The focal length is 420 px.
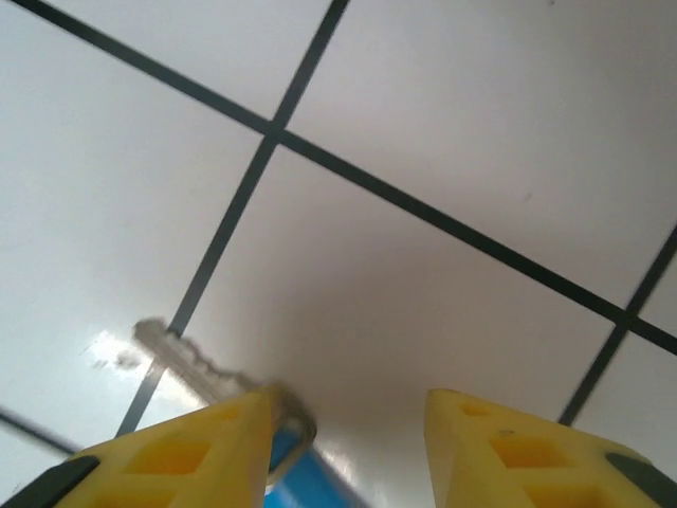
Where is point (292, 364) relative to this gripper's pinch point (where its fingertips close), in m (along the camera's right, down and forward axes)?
(-0.014, -0.007, 0.014)

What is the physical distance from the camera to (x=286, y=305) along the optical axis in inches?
4.17

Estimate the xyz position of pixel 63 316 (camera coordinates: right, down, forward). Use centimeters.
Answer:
(-7.1, 1.5, 10.8)

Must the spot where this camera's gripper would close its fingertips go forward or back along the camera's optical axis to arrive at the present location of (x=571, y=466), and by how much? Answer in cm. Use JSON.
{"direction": "back", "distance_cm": 3.3}

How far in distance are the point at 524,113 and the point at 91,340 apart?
12.3cm

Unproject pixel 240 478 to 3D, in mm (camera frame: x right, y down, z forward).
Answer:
(-16, 37, 70)

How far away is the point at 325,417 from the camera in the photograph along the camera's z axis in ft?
0.35

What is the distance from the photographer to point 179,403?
0.11 metres

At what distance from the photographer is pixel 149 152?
4.08 inches

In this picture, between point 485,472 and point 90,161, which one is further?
point 90,161

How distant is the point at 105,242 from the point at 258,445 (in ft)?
0.21

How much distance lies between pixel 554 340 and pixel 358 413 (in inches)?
2.10

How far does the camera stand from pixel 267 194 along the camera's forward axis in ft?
0.34

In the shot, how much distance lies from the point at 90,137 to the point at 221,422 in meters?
0.08

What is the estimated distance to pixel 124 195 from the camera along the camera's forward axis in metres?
0.10

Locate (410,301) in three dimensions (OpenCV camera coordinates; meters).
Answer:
(0.018, 0.011, 0.105)

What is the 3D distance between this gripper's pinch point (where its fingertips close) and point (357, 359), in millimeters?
16

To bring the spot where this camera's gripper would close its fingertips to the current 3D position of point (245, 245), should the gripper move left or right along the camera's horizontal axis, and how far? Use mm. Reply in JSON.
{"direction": "left", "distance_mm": 25}

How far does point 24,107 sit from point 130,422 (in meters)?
0.09

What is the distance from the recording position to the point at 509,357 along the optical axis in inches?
4.15

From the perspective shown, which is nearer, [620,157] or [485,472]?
[485,472]

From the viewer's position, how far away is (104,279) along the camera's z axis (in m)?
0.11

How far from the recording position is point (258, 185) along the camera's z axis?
10.4 cm

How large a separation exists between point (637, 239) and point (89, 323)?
0.14 meters
